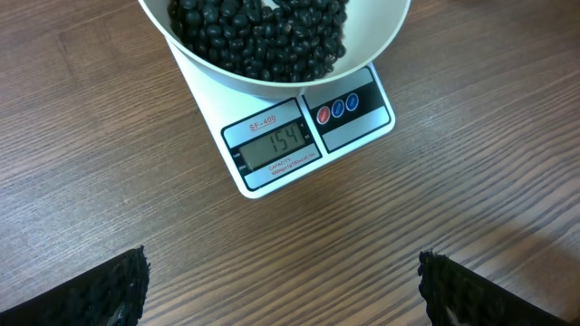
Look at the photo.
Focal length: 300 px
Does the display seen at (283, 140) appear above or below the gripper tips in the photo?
Above.

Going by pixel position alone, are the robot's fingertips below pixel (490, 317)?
No.

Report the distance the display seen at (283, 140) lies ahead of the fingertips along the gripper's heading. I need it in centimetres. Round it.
15

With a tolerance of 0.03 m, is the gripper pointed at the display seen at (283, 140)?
Yes.

